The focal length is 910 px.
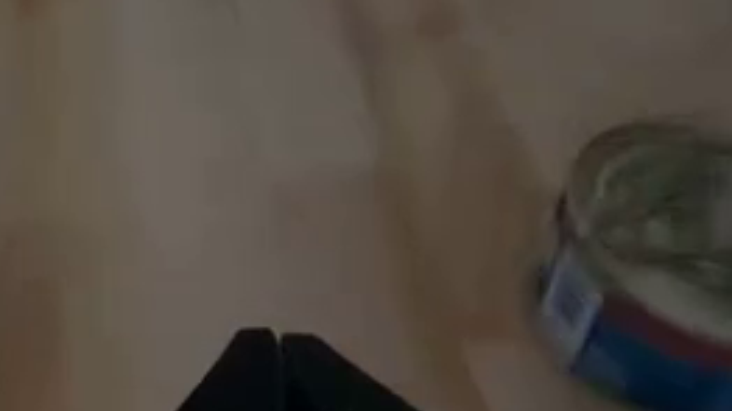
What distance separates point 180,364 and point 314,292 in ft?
0.164

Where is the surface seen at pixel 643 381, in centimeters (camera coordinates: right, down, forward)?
(7.3, 4.8, 26.1)

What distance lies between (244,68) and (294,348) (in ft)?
0.885

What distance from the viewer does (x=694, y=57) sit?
40.1 centimetres

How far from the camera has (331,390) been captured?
0.288 feet

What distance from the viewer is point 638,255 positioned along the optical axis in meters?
0.259

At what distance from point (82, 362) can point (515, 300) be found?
135mm

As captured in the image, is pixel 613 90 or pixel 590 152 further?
pixel 613 90

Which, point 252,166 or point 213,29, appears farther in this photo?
point 213,29

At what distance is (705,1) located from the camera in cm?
43.3

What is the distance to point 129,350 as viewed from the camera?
0.850 ft

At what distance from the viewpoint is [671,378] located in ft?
0.837

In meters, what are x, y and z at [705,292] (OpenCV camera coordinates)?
(0.086, 0.023, 0.253)

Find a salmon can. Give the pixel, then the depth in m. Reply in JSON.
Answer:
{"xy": [705, 275], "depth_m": 0.258}

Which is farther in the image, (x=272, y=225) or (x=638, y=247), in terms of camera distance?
(x=272, y=225)

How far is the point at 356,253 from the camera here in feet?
0.982

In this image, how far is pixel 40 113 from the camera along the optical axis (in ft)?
1.061

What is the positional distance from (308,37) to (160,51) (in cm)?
6.2
